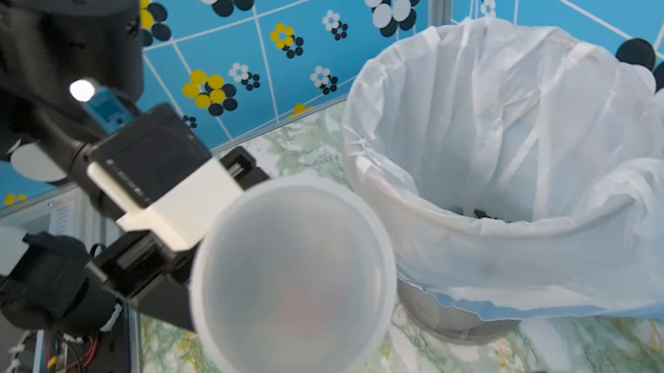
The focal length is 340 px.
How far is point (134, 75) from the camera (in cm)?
18.4
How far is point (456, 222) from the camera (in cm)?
20.1
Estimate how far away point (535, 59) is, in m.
0.330
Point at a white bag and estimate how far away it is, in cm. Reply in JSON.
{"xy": [498, 117], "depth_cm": 37.6}
